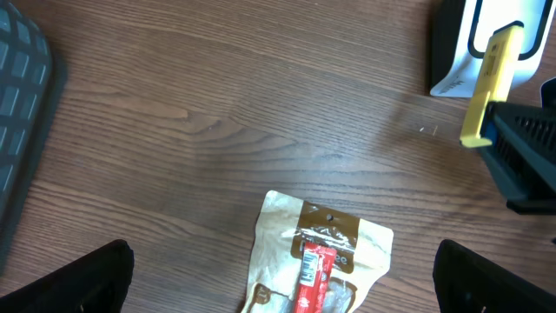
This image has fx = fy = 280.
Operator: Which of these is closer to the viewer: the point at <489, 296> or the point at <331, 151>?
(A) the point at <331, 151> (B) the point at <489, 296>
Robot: B
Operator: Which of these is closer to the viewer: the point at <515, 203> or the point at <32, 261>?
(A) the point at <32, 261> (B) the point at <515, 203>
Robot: B
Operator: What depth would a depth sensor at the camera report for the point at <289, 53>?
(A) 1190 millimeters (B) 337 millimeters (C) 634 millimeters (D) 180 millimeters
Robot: B
